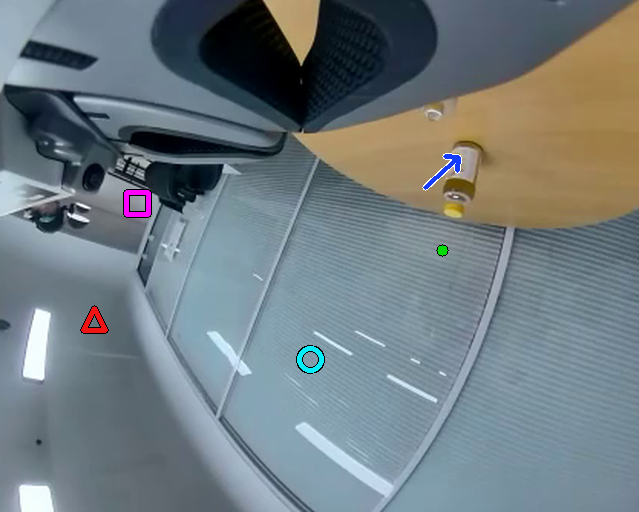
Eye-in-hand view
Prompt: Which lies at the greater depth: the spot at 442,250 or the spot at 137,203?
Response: the spot at 137,203

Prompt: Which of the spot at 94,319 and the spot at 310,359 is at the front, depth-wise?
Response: the spot at 310,359

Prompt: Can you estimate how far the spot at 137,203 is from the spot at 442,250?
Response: roughly 4750mm

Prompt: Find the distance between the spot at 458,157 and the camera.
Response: roughly 443mm

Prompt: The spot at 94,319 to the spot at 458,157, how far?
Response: roughly 4374mm

